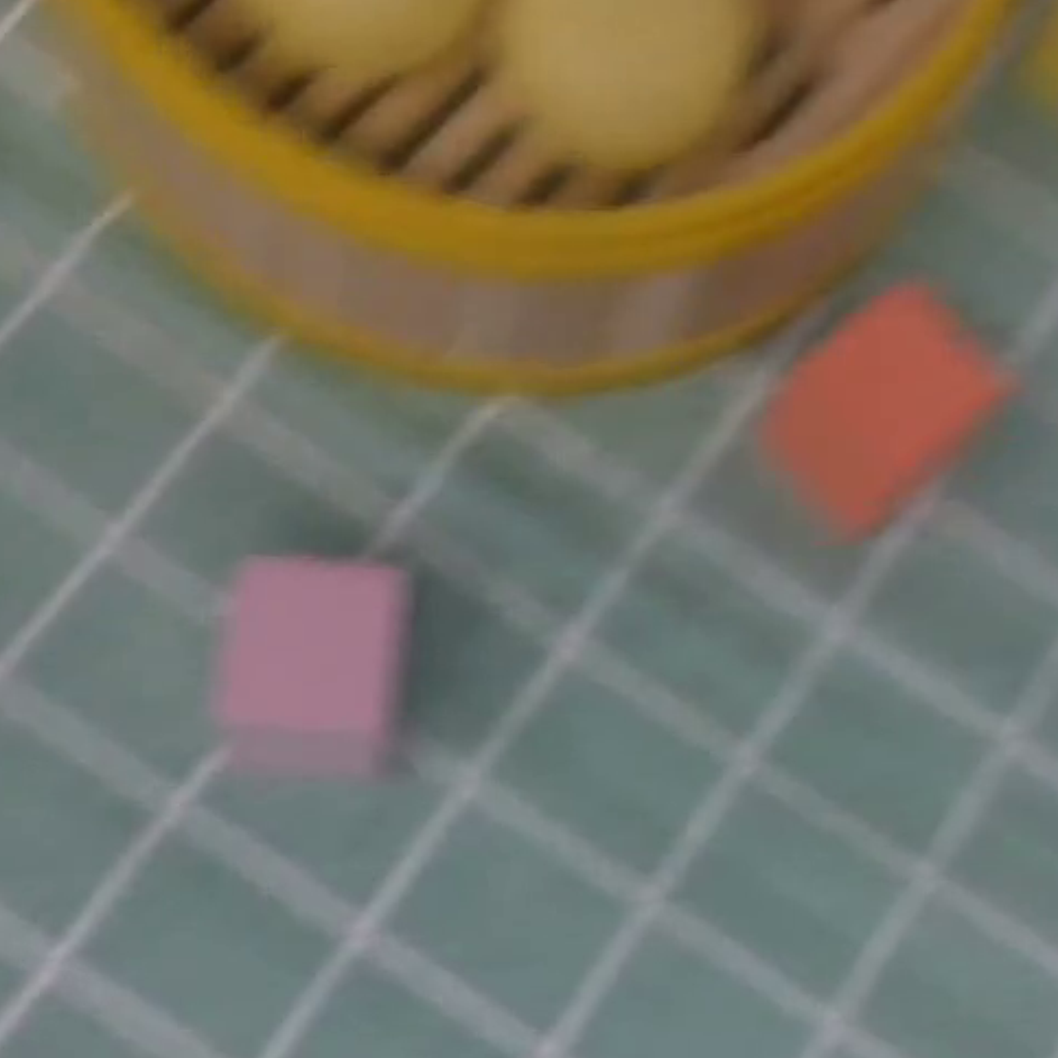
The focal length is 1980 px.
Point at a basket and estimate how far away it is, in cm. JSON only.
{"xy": [461, 259], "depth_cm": 40.6}
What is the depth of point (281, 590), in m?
0.42
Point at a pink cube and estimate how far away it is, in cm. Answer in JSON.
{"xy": [314, 642], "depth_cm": 41.5}
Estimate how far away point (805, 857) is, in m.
0.45
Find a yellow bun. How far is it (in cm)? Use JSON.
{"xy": [627, 18], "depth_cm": 41.8}
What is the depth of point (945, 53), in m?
0.44
